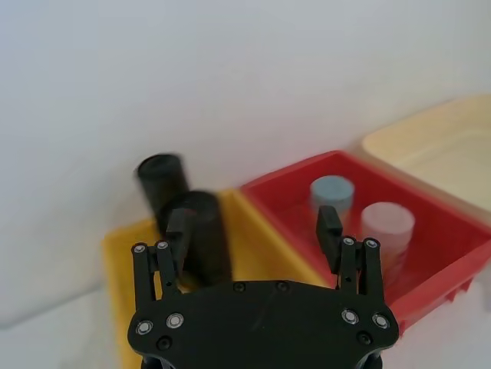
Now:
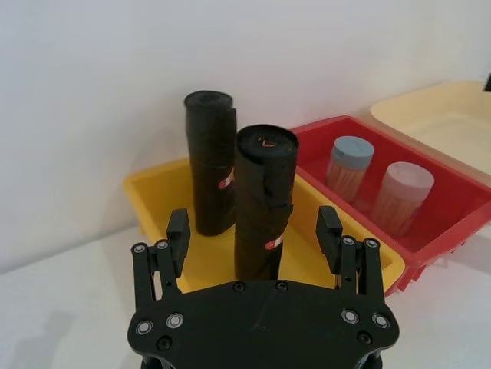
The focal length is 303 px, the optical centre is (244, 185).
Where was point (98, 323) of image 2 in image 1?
out of view
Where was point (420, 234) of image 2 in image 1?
[415, 281]
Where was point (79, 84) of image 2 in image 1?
[40, 165]
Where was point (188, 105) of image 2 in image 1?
[136, 173]
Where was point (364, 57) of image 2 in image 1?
[344, 91]
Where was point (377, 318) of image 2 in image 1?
on the gripper
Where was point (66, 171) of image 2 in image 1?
[42, 240]
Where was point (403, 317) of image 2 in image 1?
out of view
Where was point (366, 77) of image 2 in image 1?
[352, 109]
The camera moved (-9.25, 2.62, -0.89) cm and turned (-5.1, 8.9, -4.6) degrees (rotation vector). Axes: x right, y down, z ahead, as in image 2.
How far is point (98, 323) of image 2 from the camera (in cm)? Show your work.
Match in image 1: out of view, so can't triangulate
Depth ≈ 27.8 cm
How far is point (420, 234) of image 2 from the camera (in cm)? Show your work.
Match in image 1: (415, 281)
Lens distortion: small
Without the rotation = (415, 281) rotated by (5.1, -8.9, 4.6) degrees = (348, 257)
Disparity in x = 348 - 420 = -72 px
Pixels from centre = 348 - 244 = 104 px
Depth = (focal length · move right - pixels from centre · move ahead) / disparity = (303 · (-9.25) - 104 · (-0.89)) / (-72) = (-2802.75 - (-92.56)) / (-72) = -2710.19 / (-72) = 37.6 cm
